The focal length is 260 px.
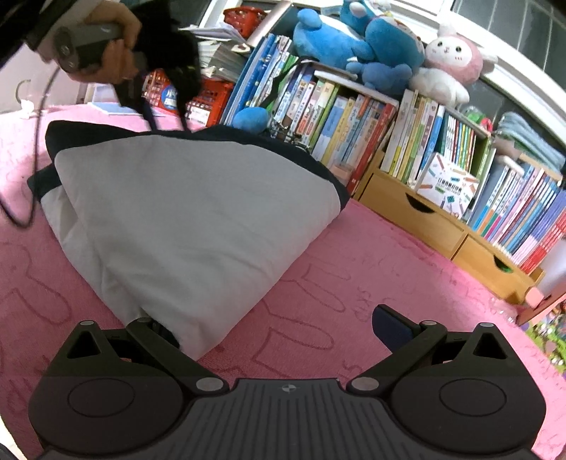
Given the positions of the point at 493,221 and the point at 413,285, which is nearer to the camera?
the point at 413,285

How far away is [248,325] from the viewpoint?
165 millimetres

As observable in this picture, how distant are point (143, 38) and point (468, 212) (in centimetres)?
61.3

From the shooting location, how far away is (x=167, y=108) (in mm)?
598

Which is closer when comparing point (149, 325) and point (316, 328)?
point (149, 325)

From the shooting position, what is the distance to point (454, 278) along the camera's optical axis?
40.5cm

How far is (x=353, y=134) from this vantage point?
1.720 feet

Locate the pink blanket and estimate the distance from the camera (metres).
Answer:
(354, 269), 0.286 metres

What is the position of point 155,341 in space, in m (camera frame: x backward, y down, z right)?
(-0.072, 0.031, -0.042)

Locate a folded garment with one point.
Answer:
(198, 212)

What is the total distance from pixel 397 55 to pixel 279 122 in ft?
1.016

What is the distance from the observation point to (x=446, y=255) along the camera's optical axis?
477mm

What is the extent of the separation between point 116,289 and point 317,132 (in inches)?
21.06

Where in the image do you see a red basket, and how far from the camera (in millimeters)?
(209,103), 551 millimeters

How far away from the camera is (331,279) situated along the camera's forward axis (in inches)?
9.85

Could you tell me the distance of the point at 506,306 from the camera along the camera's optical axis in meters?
0.400

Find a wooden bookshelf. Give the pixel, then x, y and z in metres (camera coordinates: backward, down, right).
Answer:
[417,212], at (-0.483, -0.057, 0.252)

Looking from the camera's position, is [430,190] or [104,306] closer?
[104,306]

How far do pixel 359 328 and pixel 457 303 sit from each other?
0.227 m

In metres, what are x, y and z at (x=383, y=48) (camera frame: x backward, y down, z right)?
(-0.431, -0.412, 0.199)

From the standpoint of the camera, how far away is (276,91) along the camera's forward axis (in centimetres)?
52.2
